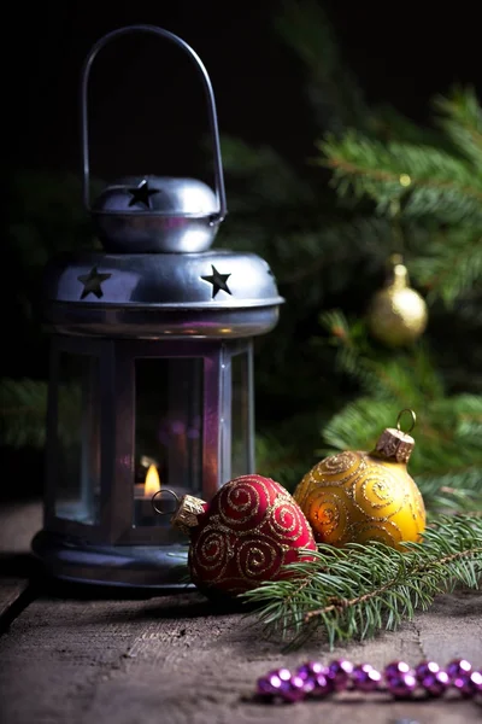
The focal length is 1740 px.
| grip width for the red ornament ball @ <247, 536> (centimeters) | 6 |
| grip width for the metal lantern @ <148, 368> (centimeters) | 10 |
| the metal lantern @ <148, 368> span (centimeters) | 26 |
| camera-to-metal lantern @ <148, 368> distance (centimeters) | 85 |
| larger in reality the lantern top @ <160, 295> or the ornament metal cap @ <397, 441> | lantern top |
